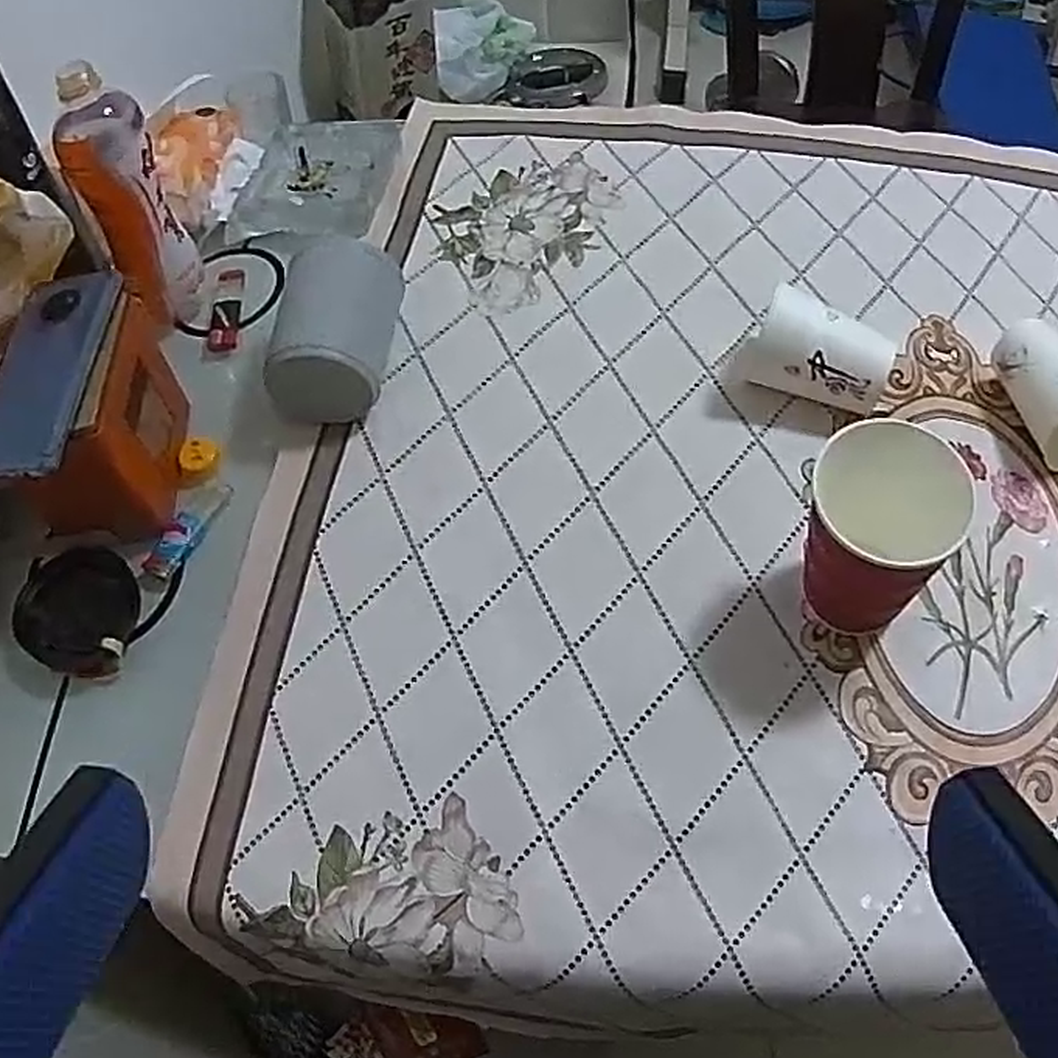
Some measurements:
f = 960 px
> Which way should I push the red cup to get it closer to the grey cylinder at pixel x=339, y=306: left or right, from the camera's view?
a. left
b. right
a.
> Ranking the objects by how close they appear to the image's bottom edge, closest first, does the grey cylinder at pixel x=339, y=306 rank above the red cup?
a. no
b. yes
a.
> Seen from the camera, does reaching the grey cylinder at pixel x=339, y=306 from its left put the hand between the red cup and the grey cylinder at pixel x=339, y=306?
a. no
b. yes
a.
